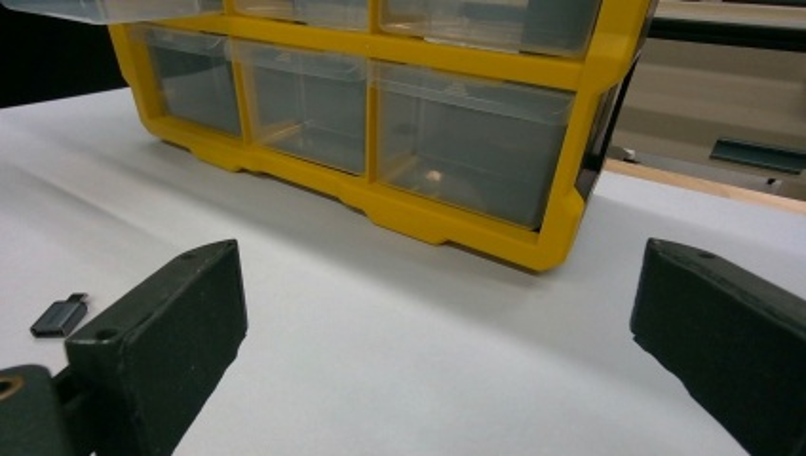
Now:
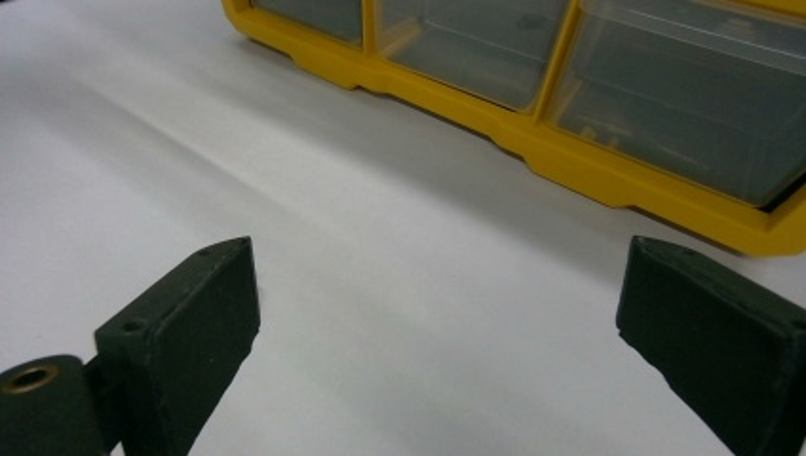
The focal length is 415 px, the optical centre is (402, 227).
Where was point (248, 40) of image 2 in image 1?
[158, 141]
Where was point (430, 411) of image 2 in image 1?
[217, 395]
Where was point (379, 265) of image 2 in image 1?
hidden
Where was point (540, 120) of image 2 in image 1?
[372, 178]
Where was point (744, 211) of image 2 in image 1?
[522, 232]
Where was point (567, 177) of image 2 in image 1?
[397, 222]
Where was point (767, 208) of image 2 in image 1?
[538, 229]
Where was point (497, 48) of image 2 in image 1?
[335, 126]
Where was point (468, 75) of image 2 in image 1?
[321, 150]
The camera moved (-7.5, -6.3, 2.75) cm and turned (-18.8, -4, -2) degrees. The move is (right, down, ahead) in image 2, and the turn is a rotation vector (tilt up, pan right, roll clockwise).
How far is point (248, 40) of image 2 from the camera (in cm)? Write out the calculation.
Same point in image 1: (158, 141)
Lens distortion: small
With the camera's turn undone = (158, 141) rotated by (18.8, 4, 2) degrees = (172, -20)
Disparity in x = 172 − 248 = -76 px
Pixels from centre = 172 − 402 = -230 px
Depth = (focal length × move right − pixels from centre × move ahead) / disparity = (415 × (-7.5) − (-230) × 2.75) / (-76) = (-3112.5 − (-632.5)) / (-76) = -2480 / (-76) = 32.6 cm
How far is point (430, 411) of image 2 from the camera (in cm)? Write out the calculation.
Same point in image 1: (217, 395)
Lens distortion: small
With the camera's turn undone = (217, 395) rotated by (18.8, 4, 2) degrees = (259, 243)
Disparity in x = 259 − 430 = -171 px
Pixels from centre = 259 − 402 = -143 px
Depth = (focal length × move right − pixels from centre × move ahead) / disparity = (415 × (-7.5) − (-143) × 2.75) / (-171) = (-3112.5 − (-393.25)) / (-171) = -2719.25 / (-171) = 15.9 cm
